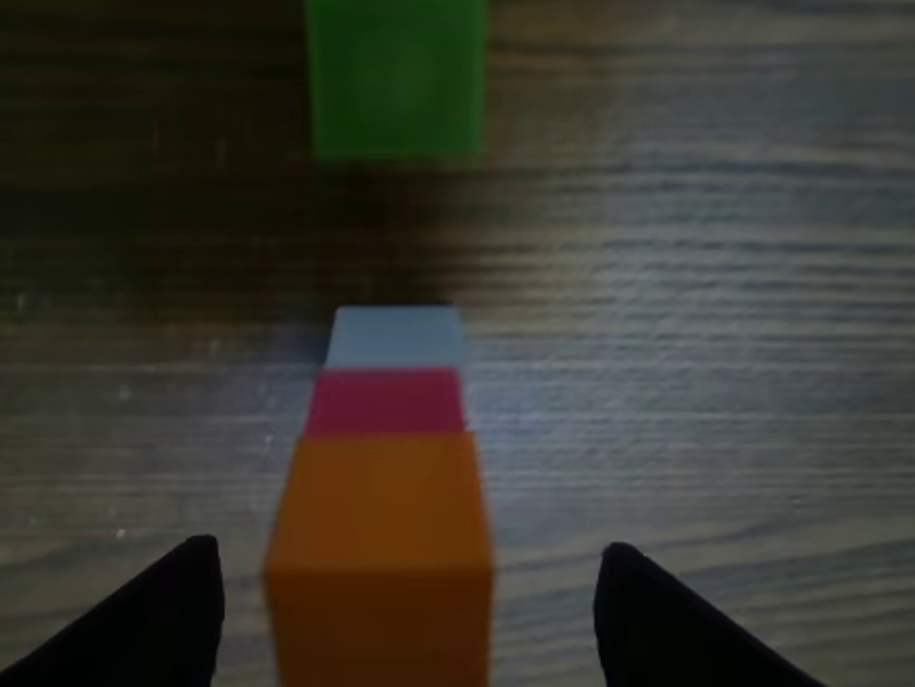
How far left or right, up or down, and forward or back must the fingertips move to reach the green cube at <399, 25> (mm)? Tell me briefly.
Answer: The green cube at <399, 25> is 3 millimetres to the left, 73 millimetres up and 35 millimetres forward.
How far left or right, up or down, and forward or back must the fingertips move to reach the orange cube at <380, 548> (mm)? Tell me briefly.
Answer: The orange cube at <380, 548> is 2 millimetres to the left, 19 millimetres up and 13 millimetres back.
